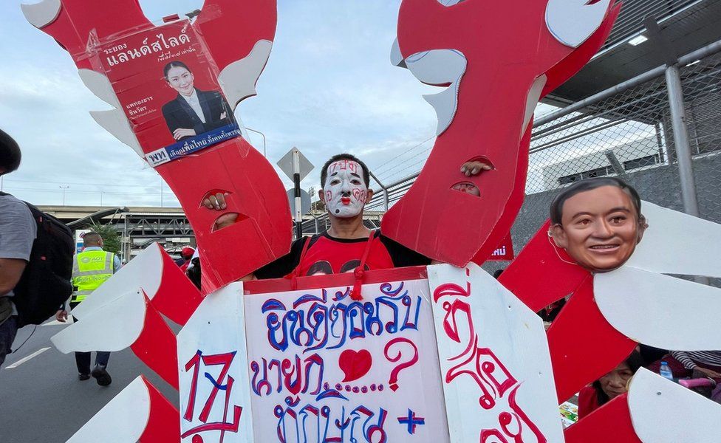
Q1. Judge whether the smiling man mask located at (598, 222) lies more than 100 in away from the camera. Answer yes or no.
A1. No

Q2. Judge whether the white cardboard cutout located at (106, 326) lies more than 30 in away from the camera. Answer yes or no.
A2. Yes

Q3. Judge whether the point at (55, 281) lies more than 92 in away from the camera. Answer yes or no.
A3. No

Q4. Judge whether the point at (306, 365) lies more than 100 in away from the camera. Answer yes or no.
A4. No

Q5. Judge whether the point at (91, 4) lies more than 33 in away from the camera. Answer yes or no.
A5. Yes

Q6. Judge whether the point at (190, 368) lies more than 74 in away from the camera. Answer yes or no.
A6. No

